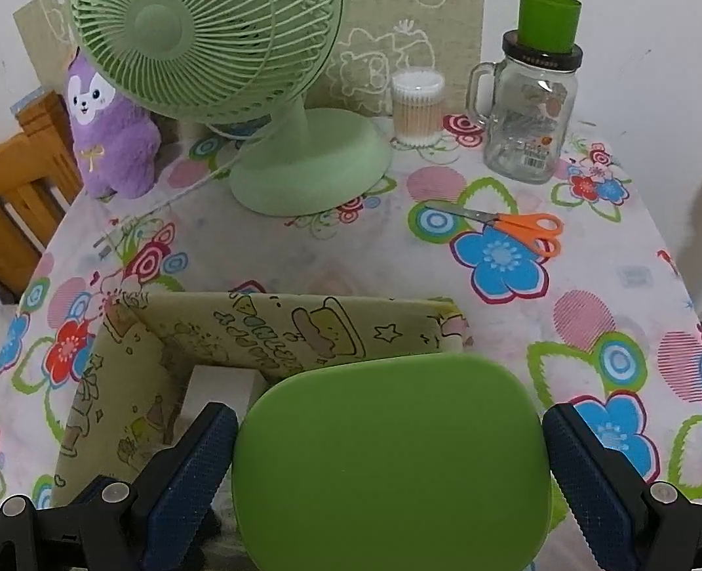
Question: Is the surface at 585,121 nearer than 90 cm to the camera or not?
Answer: Yes

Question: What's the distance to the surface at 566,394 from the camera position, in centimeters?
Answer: 24.0 cm

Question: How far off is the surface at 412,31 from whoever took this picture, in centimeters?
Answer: 38.3 cm

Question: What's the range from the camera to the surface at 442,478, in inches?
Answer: 3.8 in

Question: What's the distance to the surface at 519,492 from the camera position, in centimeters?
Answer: 9.4 cm

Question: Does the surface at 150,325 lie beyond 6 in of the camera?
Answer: Yes

